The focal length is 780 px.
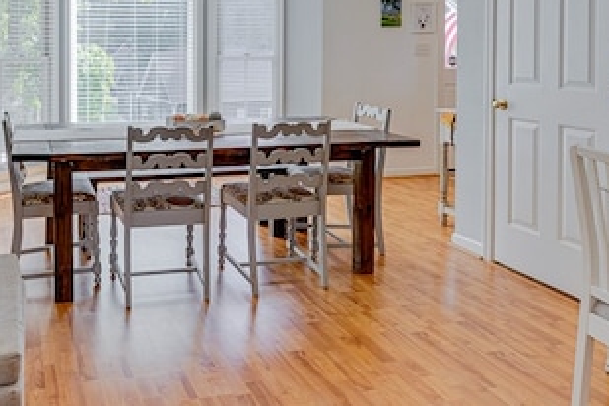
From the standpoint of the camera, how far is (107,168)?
3.72 metres

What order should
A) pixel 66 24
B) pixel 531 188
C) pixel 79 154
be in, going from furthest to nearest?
pixel 66 24
pixel 531 188
pixel 79 154

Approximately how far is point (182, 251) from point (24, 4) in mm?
3160

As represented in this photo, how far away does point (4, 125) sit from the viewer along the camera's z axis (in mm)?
4112

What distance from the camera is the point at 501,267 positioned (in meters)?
4.63

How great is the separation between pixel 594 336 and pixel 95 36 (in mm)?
5715

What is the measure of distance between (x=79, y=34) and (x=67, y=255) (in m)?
3.77

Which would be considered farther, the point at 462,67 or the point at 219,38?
the point at 219,38

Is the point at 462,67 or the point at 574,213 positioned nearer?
the point at 574,213

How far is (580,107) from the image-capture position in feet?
12.9

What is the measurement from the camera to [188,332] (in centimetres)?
350

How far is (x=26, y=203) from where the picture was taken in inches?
155

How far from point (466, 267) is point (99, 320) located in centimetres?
213

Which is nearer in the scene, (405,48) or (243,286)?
(243,286)

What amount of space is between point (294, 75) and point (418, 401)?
491 centimetres

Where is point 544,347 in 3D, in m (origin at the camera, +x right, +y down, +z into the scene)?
(0.99, 0.59, 3.44)

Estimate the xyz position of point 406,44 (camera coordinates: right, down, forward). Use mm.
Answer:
(970, -1519, 7459)

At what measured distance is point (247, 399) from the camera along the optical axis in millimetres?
2868

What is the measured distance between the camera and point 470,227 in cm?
494

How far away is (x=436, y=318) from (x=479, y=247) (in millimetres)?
1161

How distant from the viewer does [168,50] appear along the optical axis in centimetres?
738

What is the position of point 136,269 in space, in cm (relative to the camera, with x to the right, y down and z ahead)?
(-95, 37, 445)

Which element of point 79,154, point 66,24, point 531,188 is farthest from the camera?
point 66,24
